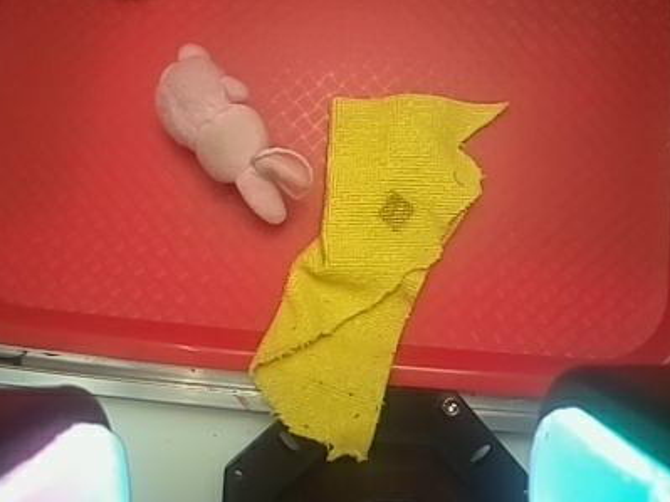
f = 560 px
Point to the pink bunny, then give the depth in metres. x=220, y=126, 0.270 m
Find the red tray. Give the pixel, then the depth in metres. x=588, y=26, 0.310 m
Give a pixel on a yellow cloth, and its distance along the optical axis in metres. x=378, y=242, 0.293 m
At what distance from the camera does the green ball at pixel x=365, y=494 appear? I'd need a view that shows the green ball, and this one doesn't.
